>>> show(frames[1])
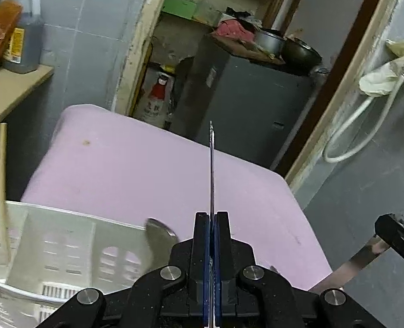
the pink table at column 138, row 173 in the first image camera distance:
0.413 m
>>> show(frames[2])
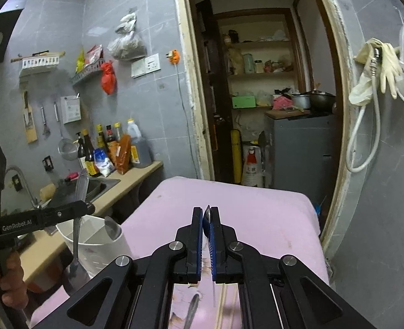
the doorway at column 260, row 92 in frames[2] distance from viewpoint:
1.762 m
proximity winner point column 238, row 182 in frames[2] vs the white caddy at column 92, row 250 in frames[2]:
The white caddy at column 92, row 250 in frames[2]
